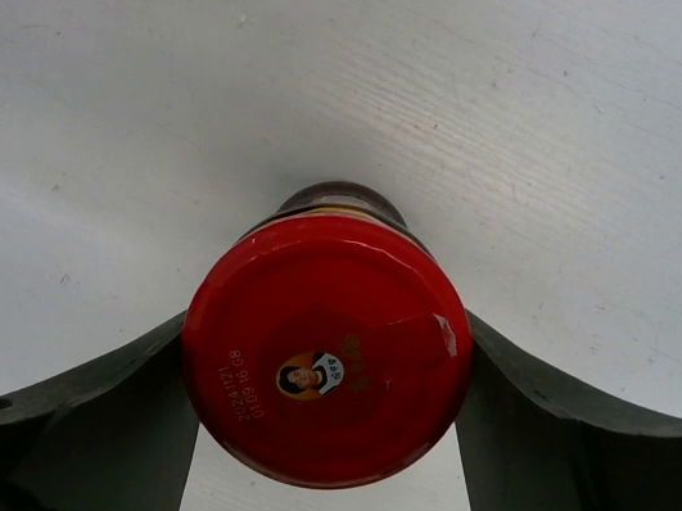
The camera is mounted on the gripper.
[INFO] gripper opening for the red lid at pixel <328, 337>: 6 centimeters
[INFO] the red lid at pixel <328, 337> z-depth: 11 centimeters
